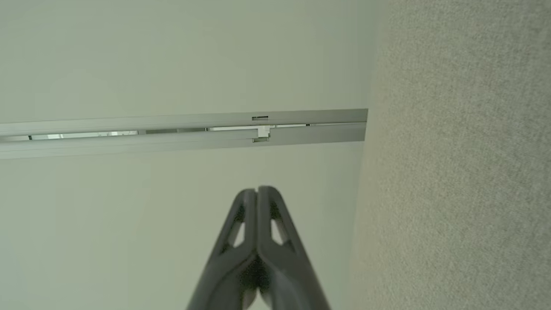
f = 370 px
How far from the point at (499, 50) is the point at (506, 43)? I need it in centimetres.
Approximately 0.5 centimetres.

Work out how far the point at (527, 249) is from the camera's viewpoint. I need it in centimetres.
Around 15.4 centimetres.

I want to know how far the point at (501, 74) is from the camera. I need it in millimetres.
Roughly 165 millimetres from the viewpoint.

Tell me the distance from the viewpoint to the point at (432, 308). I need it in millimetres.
The point at (432, 308) sits about 222 millimetres away.

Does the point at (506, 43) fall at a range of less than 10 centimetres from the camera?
no

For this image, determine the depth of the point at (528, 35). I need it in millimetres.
Depth: 150 millimetres.

